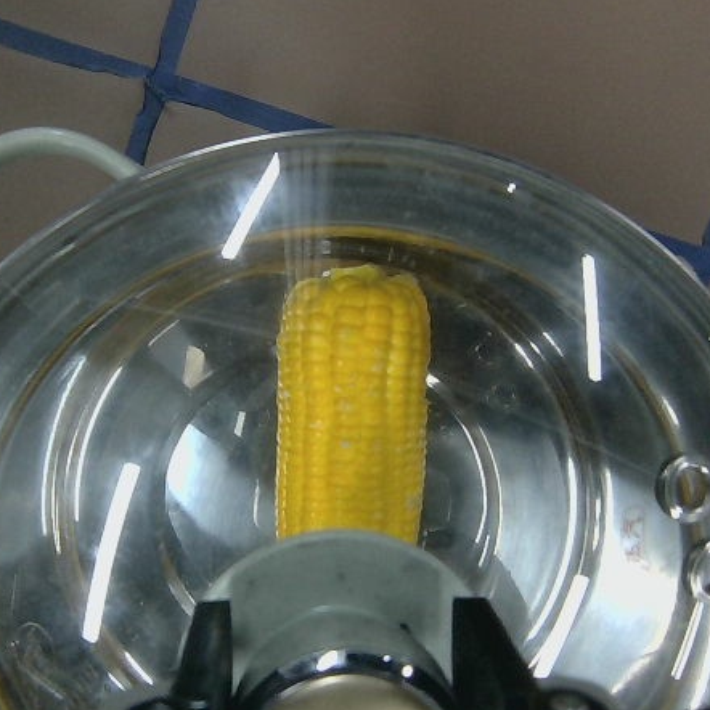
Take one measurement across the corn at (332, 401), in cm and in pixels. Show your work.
True size ≈ 4.6 cm
Endpoints: (279, 399), (425, 405)
Size in pixels = √((425 - 279)² + (405 - 399)²) = 146 px
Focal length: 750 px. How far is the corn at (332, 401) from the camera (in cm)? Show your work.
Depth = focal length × true size / size in pixels = 750 × 4.6 / 146 = 23.6 cm
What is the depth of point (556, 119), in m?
0.31
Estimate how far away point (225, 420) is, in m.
0.28
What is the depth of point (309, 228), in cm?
19.8
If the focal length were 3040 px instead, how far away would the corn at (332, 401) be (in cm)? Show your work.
Depth = focal length × true size / size in pixels = 3040 × 4.6 / 146 = 95.8 cm
